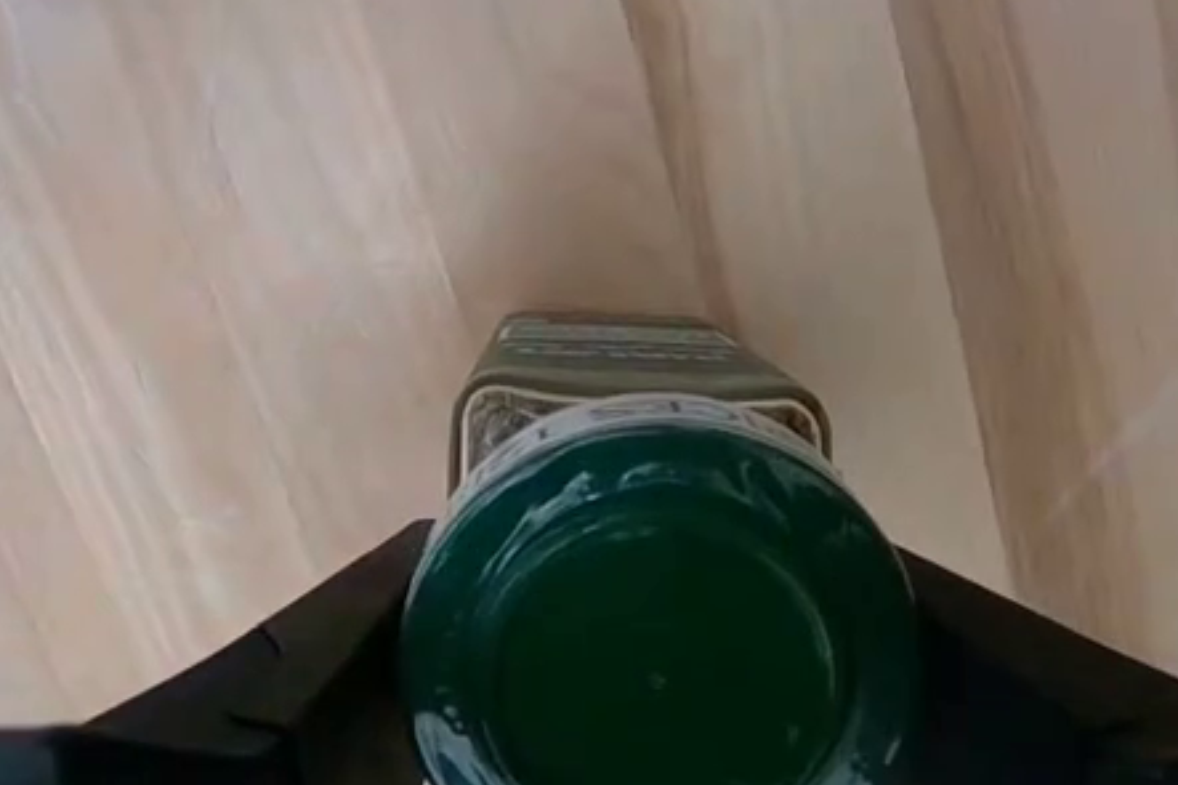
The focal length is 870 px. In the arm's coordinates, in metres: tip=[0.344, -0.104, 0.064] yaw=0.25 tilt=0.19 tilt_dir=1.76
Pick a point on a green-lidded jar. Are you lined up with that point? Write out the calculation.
Green-lidded jar: pixel (658, 626)
Where the gripper would land: (629, 571)
Offset right in the picture: about -0.001 m
Offset up in the picture: about 0.008 m (measured in the arm's xy plane; from this camera angle, the point appears below the landing spot)
Picture right, in the arm's axes = (cos(yaw), sin(yaw)) = (cos(0.25), sin(0.25)) = (0.969, 0.247)
Picture up, in the arm's axes = (-sin(yaw), cos(yaw)) = (-0.247, 0.969)
Move = offset right * picture right + offset up * picture up = -0.001 * (0.969, 0.247) + 0.008 * (-0.247, 0.969) = (-0.003, 0.008) m
New position = tip + move = (0.344, -0.104) + (-0.003, 0.008) = (0.341, -0.096) m
Length of the move = sqrt((-0.003)^2 + 0.008^2) = 0.009 m
Lined up (within 0.02 m)? 0.009 < 0.02, so yes
